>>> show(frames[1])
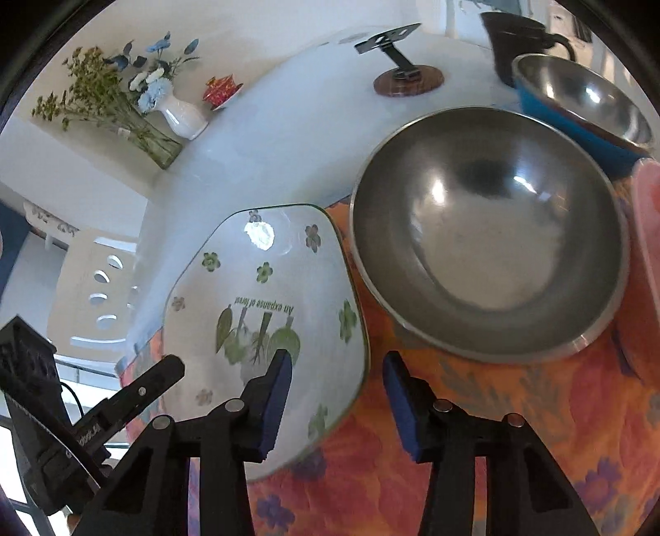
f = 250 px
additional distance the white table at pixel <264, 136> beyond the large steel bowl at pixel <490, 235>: 18 cm
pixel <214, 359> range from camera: 18 cm
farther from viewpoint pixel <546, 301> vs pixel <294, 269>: pixel <294, 269>
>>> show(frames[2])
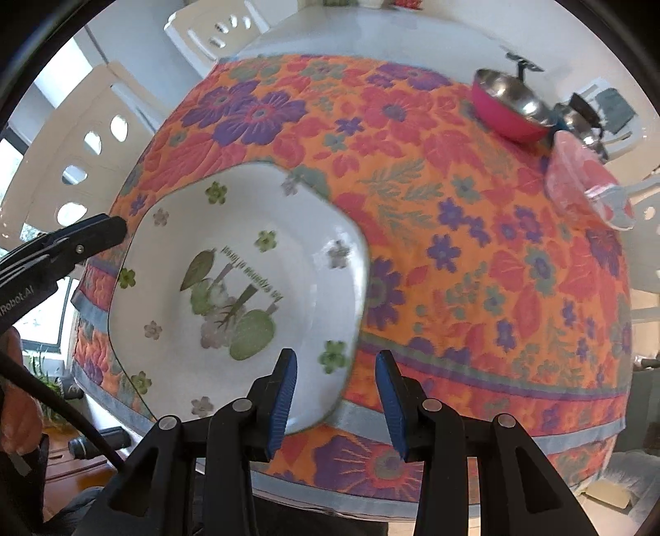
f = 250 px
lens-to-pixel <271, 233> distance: 18 cm
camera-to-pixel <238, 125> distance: 24 cm
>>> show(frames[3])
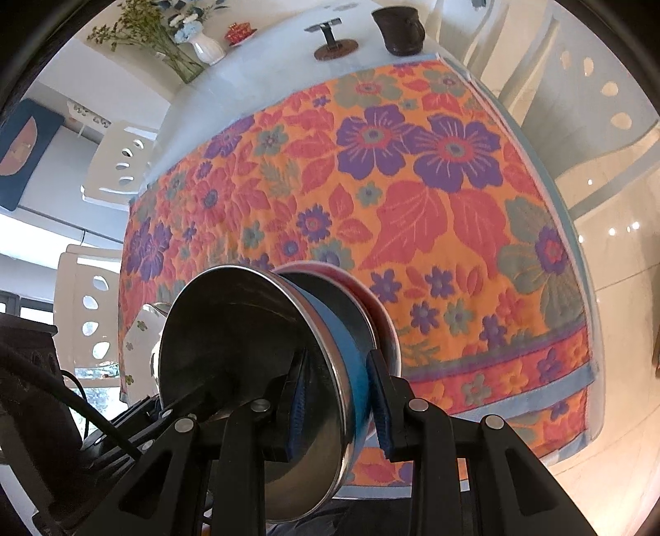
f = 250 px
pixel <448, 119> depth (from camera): 23 cm
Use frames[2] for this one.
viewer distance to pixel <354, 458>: 16 cm
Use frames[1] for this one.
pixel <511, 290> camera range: 11 cm
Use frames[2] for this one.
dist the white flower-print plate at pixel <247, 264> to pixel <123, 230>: 9 cm
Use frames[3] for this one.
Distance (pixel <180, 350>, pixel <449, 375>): 20 cm
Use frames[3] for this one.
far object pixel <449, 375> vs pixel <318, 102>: pixel <318, 102>
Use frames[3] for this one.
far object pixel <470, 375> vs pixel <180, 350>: pixel <470, 375>
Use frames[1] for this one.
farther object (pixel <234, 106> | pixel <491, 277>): pixel <234, 106>
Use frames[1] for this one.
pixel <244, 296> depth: 18 cm
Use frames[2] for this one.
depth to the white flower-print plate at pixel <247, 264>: 18 cm
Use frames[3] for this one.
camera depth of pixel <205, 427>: 7 cm
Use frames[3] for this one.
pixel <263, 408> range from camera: 8 cm
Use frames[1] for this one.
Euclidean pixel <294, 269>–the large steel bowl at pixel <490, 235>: 13 cm
